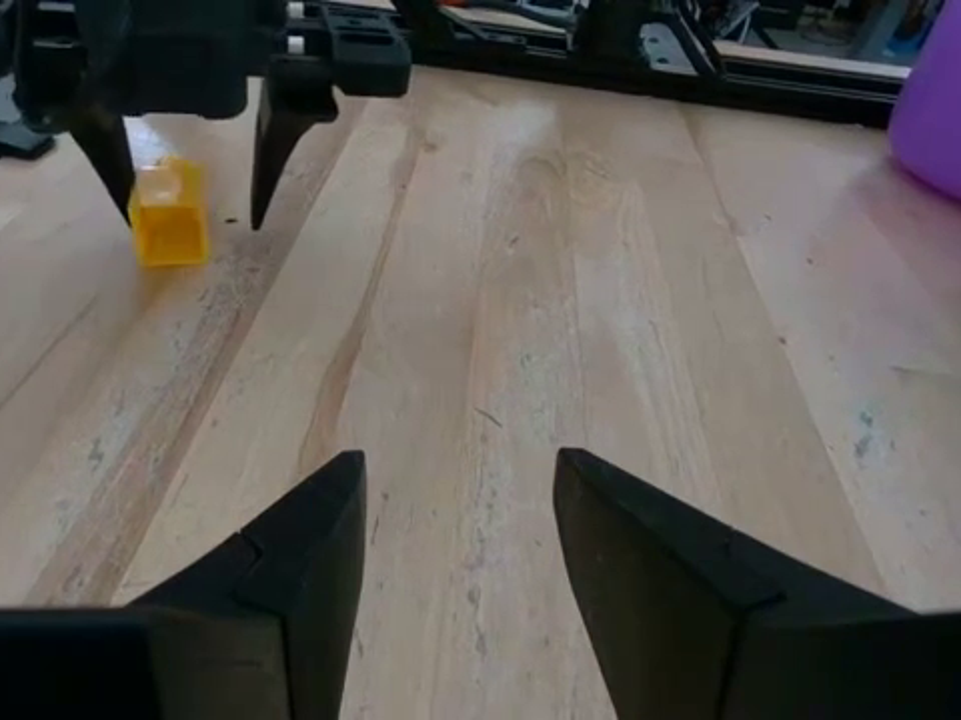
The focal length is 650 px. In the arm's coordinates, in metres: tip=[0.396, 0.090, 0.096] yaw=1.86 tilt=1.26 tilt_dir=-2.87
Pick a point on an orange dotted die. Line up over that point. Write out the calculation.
Orange dotted die: pixel (167, 201)
Where the gripper would land: (415, 717)
Gap right in the picture ≈ -0.109 m
Gap up in the picture ≈ 0.194 m
Picture right, in the arm's axes = (cos(yaw), sin(yaw)) = (cos(1.86), sin(1.86)) = (-0.285, 0.958)
Picture up, in the arm's axes = (-sin(yaw), cos(yaw)) = (-0.958, -0.285)
Move = gap right * picture right + gap up * picture up = -0.109 * (-0.285, 0.958) + 0.194 * (-0.958, -0.285) = (-0.155, -0.160) m
New position = tip + move = (0.396, 0.090) + (-0.155, -0.160) = (0.241, -0.070) m
Length of the move = sqrt((-0.155)^2 + (-0.160)^2) = 0.223 m
Lined up to begin with (within 0.02 m)? 0.223 >= 0.02, so no
